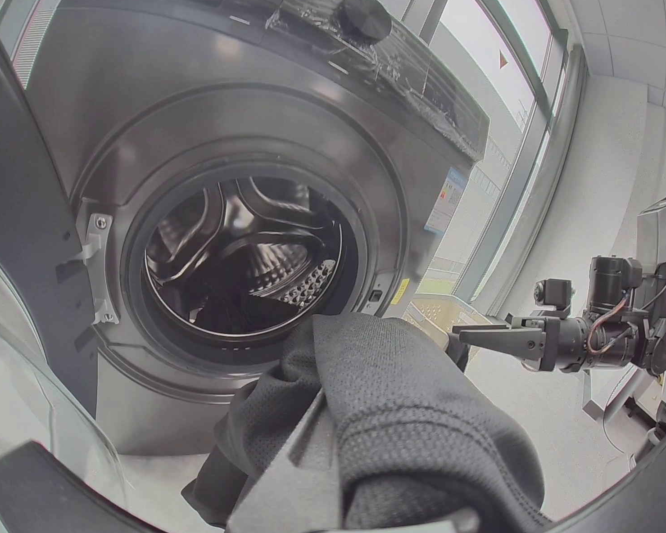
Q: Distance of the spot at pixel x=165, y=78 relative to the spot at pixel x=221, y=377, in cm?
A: 37.5 cm
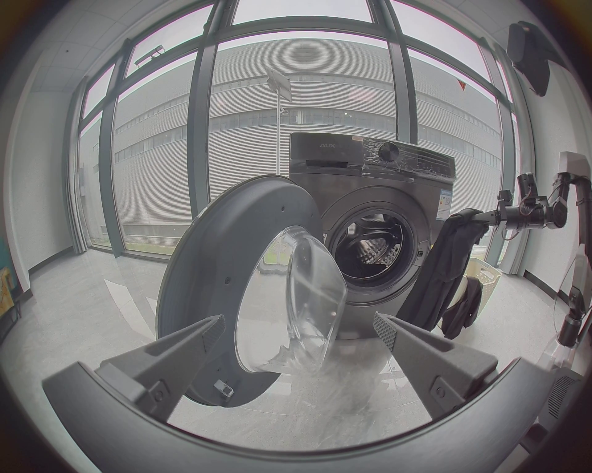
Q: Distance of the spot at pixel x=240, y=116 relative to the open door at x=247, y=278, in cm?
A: 124.8 cm
